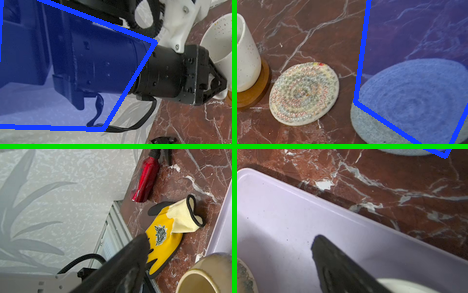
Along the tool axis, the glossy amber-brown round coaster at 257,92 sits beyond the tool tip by 0.266 m.
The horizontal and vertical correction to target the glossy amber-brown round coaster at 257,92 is 0.061 m right and 0.033 m up.
